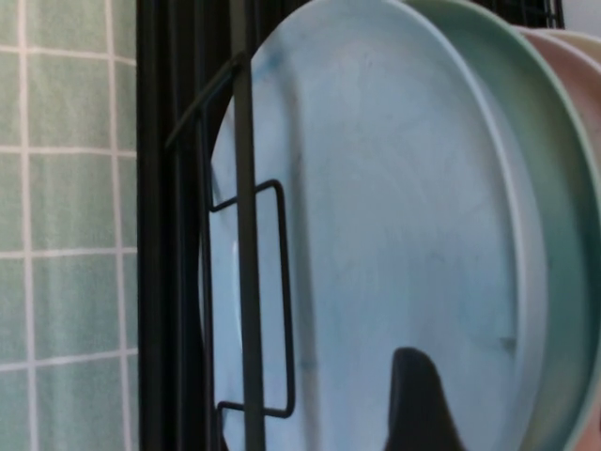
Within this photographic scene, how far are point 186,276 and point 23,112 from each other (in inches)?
4.18

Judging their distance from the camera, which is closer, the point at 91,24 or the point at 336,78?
the point at 336,78

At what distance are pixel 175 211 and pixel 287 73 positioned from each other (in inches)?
3.69

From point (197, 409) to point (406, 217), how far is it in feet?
0.463

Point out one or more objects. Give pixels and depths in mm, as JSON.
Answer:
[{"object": "blue plate", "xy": [376, 216], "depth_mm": 175}]

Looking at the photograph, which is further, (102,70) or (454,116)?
(102,70)

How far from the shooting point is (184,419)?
248 mm

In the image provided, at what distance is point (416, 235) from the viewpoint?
0.161 metres

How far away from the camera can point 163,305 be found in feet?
0.853

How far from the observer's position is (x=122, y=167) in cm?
27.9

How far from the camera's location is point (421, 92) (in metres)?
0.157

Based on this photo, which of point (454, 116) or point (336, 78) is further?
point (336, 78)

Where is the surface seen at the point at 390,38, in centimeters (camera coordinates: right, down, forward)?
(2.7, -5.5, 16.0)

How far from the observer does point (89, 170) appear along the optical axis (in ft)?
0.891

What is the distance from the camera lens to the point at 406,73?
15.9 centimetres

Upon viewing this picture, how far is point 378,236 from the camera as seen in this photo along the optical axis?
17.4 cm

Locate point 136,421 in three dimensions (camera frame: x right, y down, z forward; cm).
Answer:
(-7.2, 8.7, 26.4)

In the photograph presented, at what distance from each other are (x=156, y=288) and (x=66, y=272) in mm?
41
